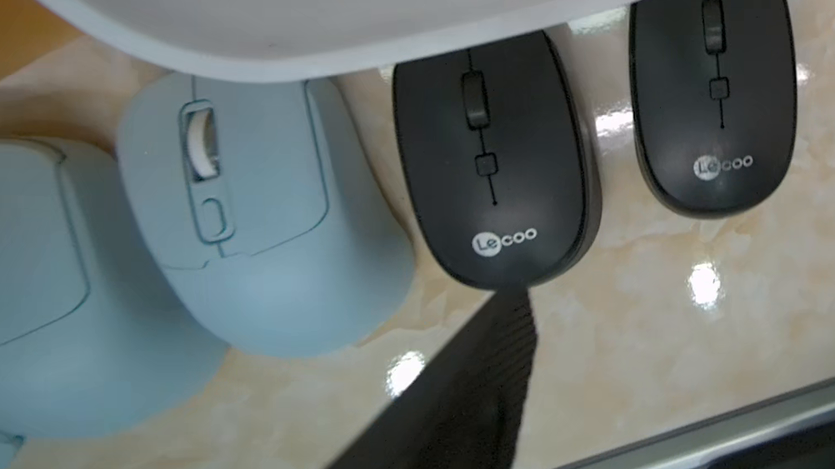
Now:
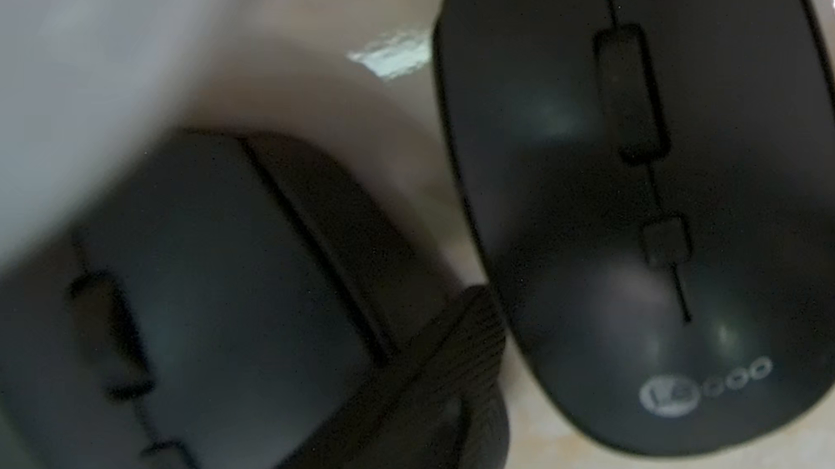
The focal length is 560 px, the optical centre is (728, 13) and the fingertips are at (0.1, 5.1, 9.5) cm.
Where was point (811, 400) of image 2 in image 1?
[763, 196]
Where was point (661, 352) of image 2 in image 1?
[707, 143]
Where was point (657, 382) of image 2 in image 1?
[703, 159]
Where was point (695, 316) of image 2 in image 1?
[725, 126]
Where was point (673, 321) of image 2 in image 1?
[716, 127]
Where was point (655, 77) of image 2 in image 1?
[724, 20]
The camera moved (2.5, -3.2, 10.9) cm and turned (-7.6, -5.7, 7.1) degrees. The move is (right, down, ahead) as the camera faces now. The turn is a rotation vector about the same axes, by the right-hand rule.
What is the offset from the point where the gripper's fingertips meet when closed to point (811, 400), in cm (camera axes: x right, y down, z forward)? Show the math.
Match in image 1: (763, 196)
Lens distortion: small
Corrected for the turn = (763, 196) rotated by (7.6, 5.7, -7.1) degrees = (835, 110)
Parallax in y = 110 - 400 = -290 px
Pixels from centre = 110 - 13 = 97 px
Depth = (focal length · move down - pixels from centre · move ahead) / parallax = (560 · (-3.2) - 97 · 10.9) / (-290) = (-1792 - 1057.3) / (-290) = -2849.3 / (-290) = 9.8 cm
Right of the camera ≈ 1.5 cm
Down from the camera ≈ 6.4 cm
From the fingertips = (right, down, depth) - fingertips = (1.5, 6.4, 9.8) - (0.1, 5.1, 9.5) = (1.4, 1.3, 0.3) cm
Would the fingertips close on that exact spot? maybe
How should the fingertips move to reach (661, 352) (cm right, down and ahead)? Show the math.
Match in image 1: (707, 143)
Lens distortion: small
Corrected for the turn = (707, 143) rotated by (7.6, 5.7, -7.1) degrees = (774, 65)
Parallax in y = 65 - 352 = -287 px
Pixels from centre = 65 - 13 = 52 px
Depth = (focal length · move down - pixels from centre · move ahead) / parallax = (560 · (-3.2) - 52 · 10.9) / (-287) = (-1792 - 566.8) / (-287) = -2358.8 / (-287) = 8.2 cm
Right of the camera ≈ -1.0 cm
Down from the camera ≈ 4.7 cm
From the fingertips = (right, down, depth) - fingertips = (-1.0, 4.7, 8.2) - (0.1, 5.1, 9.5) = (-1.1, -0.4, -1.3) cm
Would the fingertips close on that exact spot? yes
